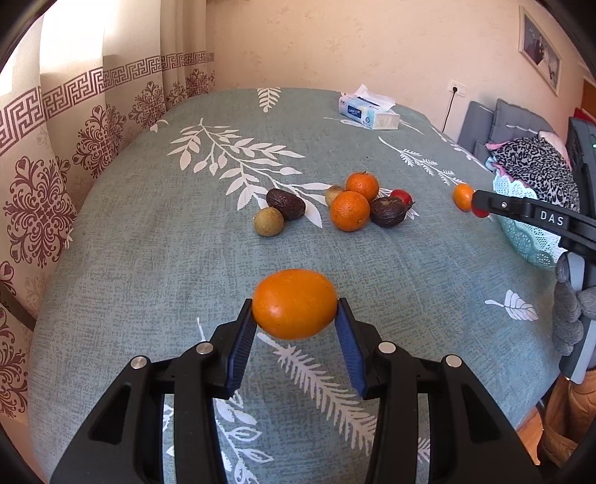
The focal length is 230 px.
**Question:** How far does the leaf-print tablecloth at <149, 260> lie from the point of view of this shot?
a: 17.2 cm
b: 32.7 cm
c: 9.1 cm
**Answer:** a

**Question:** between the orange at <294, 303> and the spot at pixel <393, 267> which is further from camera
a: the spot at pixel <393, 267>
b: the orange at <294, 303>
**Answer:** a

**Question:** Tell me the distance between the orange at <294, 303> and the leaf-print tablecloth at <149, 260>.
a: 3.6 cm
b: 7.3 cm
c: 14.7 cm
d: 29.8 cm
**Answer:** c

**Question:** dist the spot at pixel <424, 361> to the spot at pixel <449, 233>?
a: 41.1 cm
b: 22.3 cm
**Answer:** b

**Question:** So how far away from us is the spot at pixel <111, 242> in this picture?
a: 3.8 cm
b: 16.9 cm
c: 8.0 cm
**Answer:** b

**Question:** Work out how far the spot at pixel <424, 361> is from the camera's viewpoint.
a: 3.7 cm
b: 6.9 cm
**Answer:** b

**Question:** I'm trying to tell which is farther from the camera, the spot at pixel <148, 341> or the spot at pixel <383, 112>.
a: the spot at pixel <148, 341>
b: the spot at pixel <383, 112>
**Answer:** b

